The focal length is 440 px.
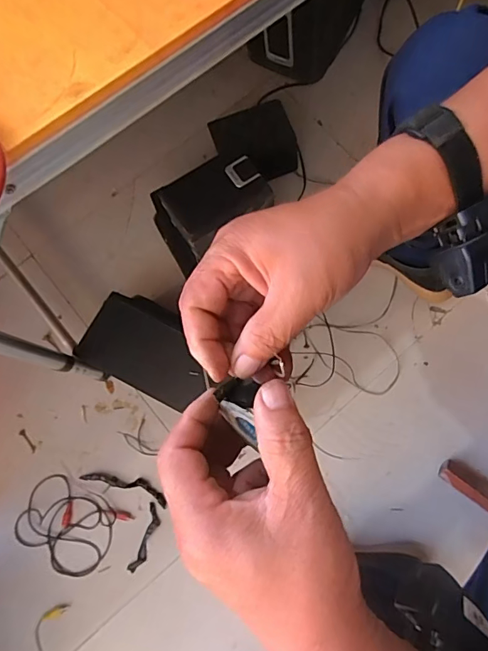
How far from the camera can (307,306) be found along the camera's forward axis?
0.765ft

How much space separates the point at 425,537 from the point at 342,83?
2.849 ft

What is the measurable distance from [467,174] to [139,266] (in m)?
0.707

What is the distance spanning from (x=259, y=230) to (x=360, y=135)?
0.790m

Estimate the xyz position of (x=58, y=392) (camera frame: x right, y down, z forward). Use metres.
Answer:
(-0.319, 0.117, 0.828)

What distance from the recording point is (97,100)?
0.325m

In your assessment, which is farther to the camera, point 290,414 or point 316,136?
point 316,136

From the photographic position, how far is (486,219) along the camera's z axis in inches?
9.61

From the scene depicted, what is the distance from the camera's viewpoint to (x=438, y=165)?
0.241 metres

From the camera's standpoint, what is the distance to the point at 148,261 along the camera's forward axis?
87.0 centimetres

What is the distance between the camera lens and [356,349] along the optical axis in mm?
767

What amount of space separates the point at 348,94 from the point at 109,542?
94.5cm

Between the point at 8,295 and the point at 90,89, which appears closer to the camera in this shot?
the point at 90,89

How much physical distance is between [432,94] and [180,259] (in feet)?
1.704

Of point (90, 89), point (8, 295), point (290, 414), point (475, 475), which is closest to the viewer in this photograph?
point (290, 414)

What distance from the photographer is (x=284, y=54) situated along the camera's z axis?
0.859 metres

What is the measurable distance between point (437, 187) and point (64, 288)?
769 mm

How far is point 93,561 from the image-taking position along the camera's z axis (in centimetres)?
76.7

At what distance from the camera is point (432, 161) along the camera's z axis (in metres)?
0.240

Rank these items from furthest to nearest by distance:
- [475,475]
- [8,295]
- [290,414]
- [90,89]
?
[8,295] > [475,475] > [90,89] > [290,414]

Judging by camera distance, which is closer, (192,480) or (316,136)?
(192,480)

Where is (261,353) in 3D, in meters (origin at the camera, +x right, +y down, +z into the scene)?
(0.011, 0.015, 0.249)

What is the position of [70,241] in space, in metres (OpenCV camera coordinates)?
(-0.325, -0.163, 0.895)
